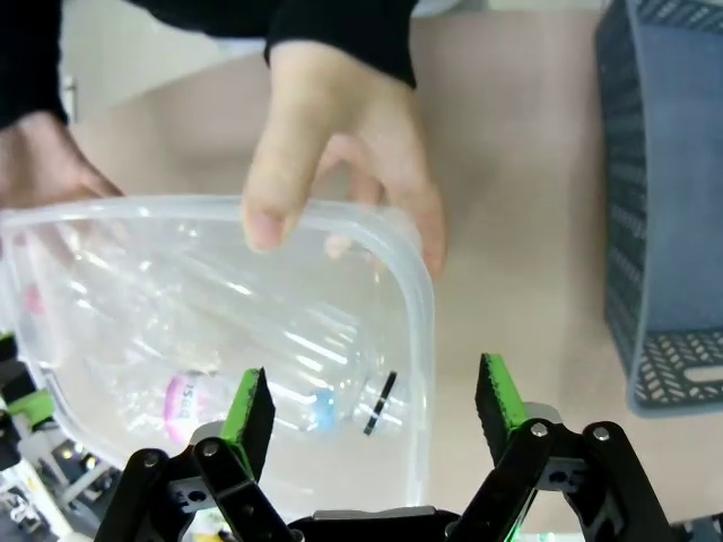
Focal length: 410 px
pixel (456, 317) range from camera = 37.6 cm.
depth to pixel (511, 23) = 28.1 cm.
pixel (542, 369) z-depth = 36.6 cm.
